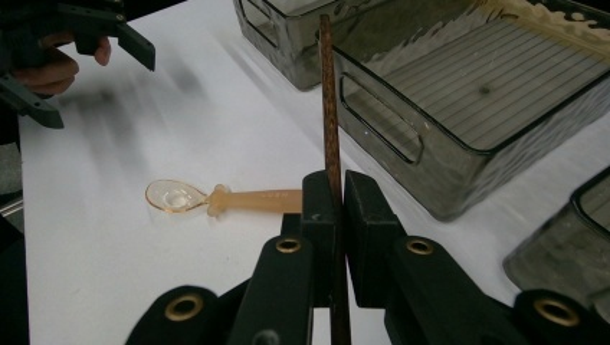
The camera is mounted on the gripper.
Q1. How far does the camera sit from the point at (154, 262)?
A. 4 inches B. 17 inches C. 9 inches
A1. C

Q2. How far does the camera sit from the point at (404, 247)?
A. 3 inches B. 6 inches C. 13 inches
A2. A

Q3. How far does the camera sit from the point at (108, 88)?
A. 14 inches B. 9 inches
A3. A

Q4. How far does the camera sit from the point at (111, 42)?
A. 30 inches B. 9 inches C. 16 inches
A4. C

Q5. How far does the camera sit from the point at (590, 98)?
A. 2 inches B. 4 inches C. 7 inches D. 1 inch
A5. C

Q6. How far does the camera sit from the point at (436, 166)?
A. 4 inches B. 7 inches
A6. B

Q7. Tell me how far into the scene the point at (189, 43) sits, measured from the camera.
A. 29 inches B. 9 inches C. 16 inches D. 5 inches
A7. C

Q8. What's the spatial distance between the point at (189, 43) and the point at (590, 98)?
A. 16 inches B. 10 inches C. 41 inches D. 26 inches
A8. A

